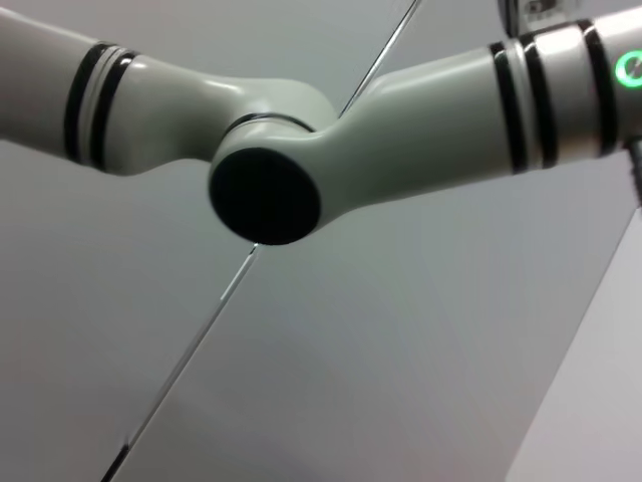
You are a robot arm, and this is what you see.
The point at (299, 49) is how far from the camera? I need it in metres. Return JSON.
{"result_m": 0.609}

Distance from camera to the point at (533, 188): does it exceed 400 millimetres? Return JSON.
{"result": true}

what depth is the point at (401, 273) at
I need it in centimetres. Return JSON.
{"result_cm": 63.9}

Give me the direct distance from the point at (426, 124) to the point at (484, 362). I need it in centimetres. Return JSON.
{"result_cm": 46.2}

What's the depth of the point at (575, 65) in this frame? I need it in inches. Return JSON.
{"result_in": 10.4}

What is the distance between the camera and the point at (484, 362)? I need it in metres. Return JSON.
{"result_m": 0.677}

